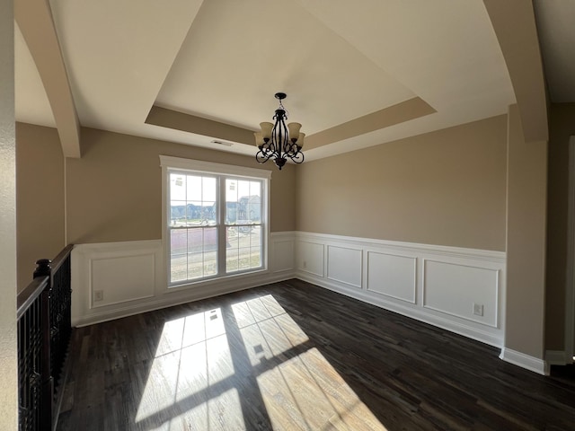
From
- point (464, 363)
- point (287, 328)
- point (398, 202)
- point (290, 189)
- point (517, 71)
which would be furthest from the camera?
point (290, 189)

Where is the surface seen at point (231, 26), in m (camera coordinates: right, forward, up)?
(-0.39, 1.75, 1.30)

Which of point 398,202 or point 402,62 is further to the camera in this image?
point 398,202

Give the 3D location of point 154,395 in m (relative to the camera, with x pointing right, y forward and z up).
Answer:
(-1.03, 1.97, -1.40)

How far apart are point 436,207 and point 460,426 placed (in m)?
2.28

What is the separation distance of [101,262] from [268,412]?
2.79m

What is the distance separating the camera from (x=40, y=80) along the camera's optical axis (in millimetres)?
2113

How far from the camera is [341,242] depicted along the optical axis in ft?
14.5

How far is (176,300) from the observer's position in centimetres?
383

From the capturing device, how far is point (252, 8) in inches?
63.2

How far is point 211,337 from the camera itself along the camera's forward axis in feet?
9.32

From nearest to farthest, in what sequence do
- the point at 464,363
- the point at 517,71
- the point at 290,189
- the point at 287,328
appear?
the point at 517,71 → the point at 464,363 → the point at 287,328 → the point at 290,189

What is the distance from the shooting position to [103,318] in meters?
3.25

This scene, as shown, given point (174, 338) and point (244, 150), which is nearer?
point (174, 338)

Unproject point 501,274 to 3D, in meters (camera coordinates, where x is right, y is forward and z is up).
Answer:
(2.31, 2.74, -0.63)

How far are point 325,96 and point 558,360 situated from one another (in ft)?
11.4

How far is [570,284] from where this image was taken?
2.41m

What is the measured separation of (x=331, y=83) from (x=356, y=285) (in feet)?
9.93

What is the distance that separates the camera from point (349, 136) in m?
3.53

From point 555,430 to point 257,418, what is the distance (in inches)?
79.6

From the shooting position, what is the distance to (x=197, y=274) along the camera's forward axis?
413cm

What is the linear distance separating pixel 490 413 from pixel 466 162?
8.00 ft
